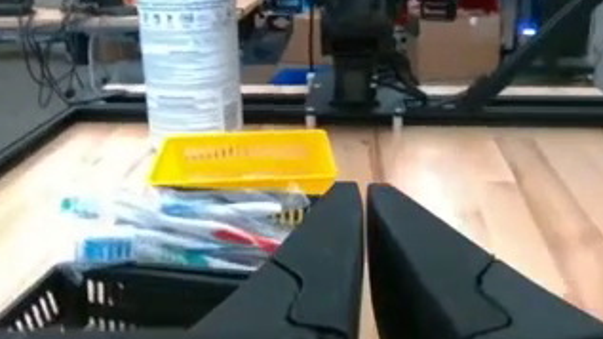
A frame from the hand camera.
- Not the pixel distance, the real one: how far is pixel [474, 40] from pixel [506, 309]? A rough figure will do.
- 3.91 m
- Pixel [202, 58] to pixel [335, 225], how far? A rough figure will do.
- 0.58 m
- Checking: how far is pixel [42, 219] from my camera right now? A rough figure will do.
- 0.56 m
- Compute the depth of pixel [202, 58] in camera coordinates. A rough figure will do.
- 0.65 m
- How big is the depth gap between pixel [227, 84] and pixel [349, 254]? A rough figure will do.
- 0.60 m
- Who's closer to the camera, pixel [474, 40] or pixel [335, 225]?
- Pixel [335, 225]
